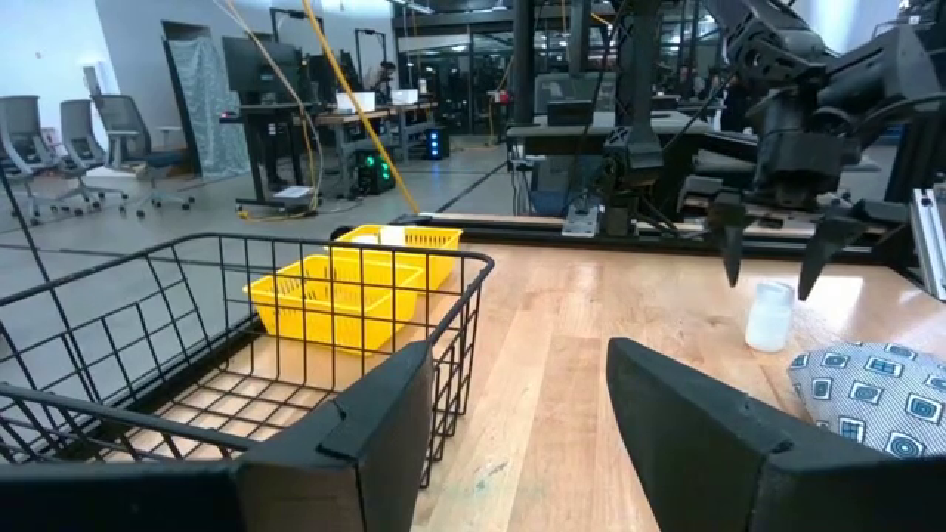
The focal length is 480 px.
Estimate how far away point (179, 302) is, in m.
2.629
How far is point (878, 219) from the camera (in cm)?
41.1
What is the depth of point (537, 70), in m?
1.333
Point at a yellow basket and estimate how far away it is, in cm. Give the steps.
Location: (382, 303)
Opposite edges: (253, 282), (413, 316)
Span in the image = √((413 − 253)² + (316 − 282)²) = 164 px
True span ≈ 17.2 cm
Depth = focal length × true span ÷ span in the image = 480 × 17.2 ÷ 164 = 50.3 cm
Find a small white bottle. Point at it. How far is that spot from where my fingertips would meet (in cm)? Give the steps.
Where the fingertips would meet: at (521, 353), depth ≈ 11.0 cm
Small white bottle: at (770, 315), depth ≈ 45.0 cm
Ahead = object depth − fingertip depth = 45.0 − 11.0 = 34.0 cm
Right of the fingertips ≈ 26.8 cm
Down from the fingertips ≈ 2.4 cm
Straight-line distance = √(ahead² + right² + down²) = √(34.0² + 26.8² + 2.4²) = 43.4 cm
